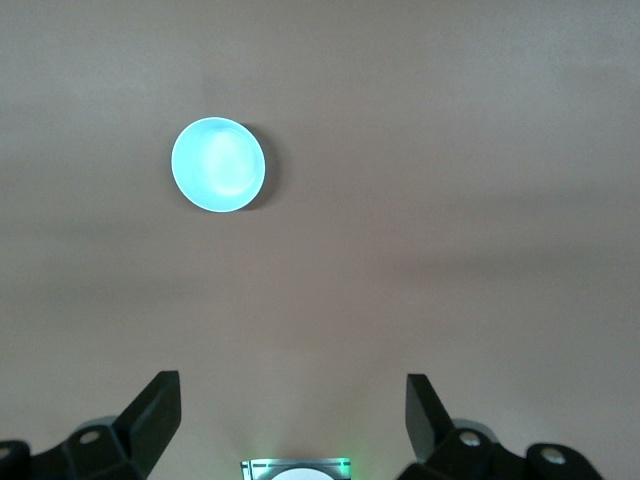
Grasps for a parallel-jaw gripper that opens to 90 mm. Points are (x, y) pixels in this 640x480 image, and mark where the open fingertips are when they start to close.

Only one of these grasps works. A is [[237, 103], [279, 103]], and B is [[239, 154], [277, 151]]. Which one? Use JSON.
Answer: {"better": "B", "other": "misses"}

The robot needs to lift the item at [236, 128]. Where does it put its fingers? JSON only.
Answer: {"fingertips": [[233, 153], [280, 150]]}

